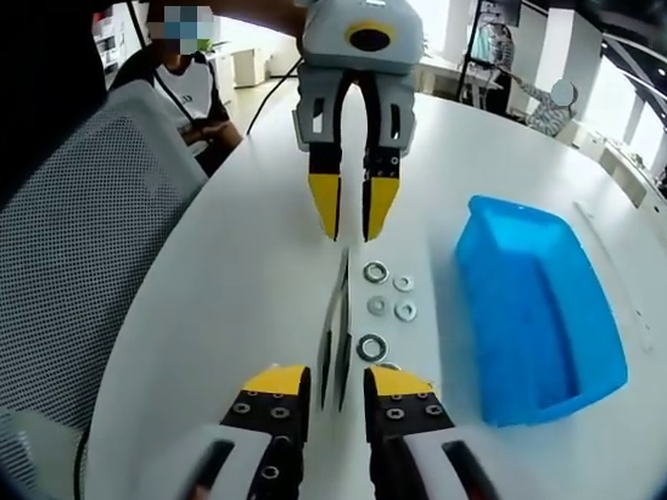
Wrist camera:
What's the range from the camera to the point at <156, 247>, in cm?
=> 21.7 cm
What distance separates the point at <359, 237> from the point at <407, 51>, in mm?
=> 150 mm
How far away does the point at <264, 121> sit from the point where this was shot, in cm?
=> 39.8 cm
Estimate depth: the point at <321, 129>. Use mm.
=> 160 mm
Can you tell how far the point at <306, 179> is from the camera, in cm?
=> 27.2 cm
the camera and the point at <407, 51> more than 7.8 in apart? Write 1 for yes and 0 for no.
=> 0
